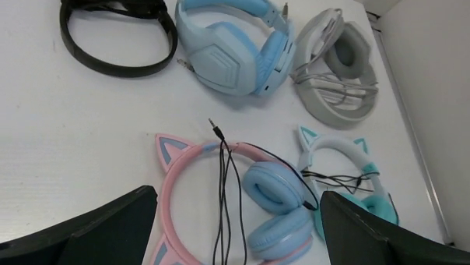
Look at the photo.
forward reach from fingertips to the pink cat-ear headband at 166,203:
10.8 centimetres
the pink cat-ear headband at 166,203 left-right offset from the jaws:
left 9.4 centimetres
